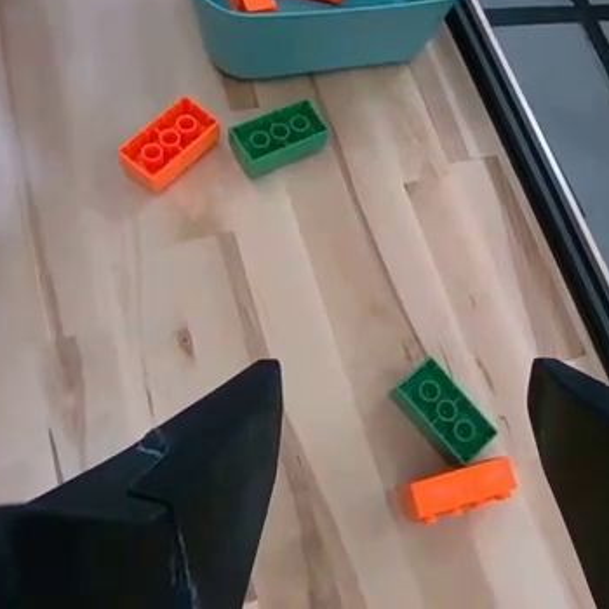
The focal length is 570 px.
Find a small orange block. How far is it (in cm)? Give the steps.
Position in the image: (169, 145)
Edge pixels: (151, 124), (188, 165)
Size in pixels = sqrt((188 - 151)**2 + (165 - 124)**2) = 55 px
Actual size ~ 3.7 cm
Distance from the camera = focal length * actual size / size in pixels = 570 * 3.7 / 55 = 38.3 cm
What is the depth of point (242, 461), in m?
0.08
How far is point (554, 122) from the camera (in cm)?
161.7
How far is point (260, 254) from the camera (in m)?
0.39
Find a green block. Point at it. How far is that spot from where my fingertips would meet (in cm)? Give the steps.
Where the fingertips would meet: pixel (421, 387), depth ~ 10.9 cm
Green block: pixel (428, 397), depth ~ 35.6 cm
Forward = object depth - fingertip depth = 35.6 - 10.9 = 24.7 cm
Right of the fingertips ~ 2.8 cm
Down from the fingertips ~ 4.8 cm
Straight-line distance = sqrt(forward**2 + right**2 + down**2) = sqrt(24.7**2 + 2.8**2 + 4.8**2) = 25.3 cm
